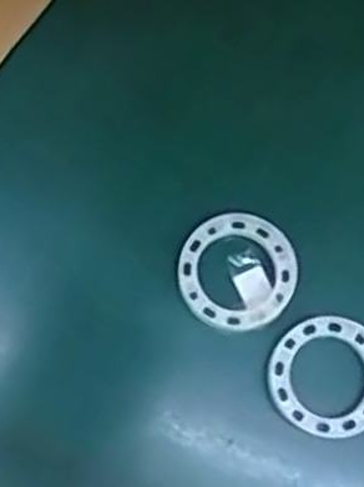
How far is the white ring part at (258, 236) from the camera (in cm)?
27.8
